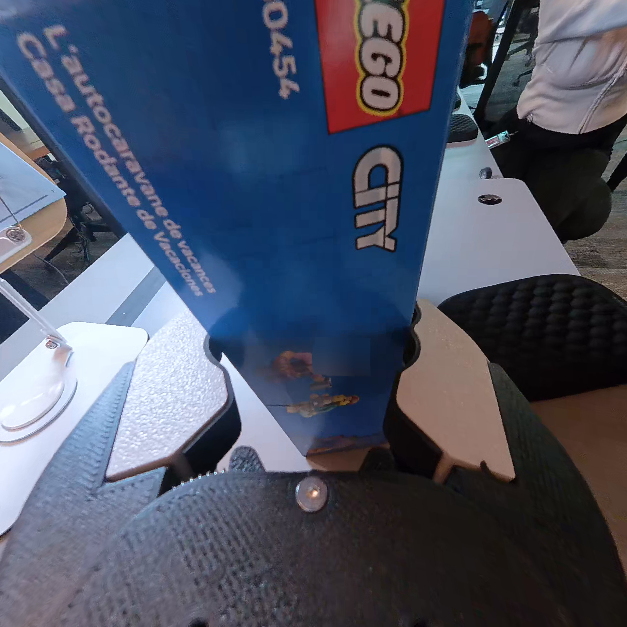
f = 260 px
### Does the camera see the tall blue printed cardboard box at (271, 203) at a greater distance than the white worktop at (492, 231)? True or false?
False

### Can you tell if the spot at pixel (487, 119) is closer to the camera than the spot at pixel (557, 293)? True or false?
False

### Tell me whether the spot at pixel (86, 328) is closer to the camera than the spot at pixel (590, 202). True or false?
True

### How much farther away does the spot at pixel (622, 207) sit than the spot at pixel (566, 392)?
1318 millimeters

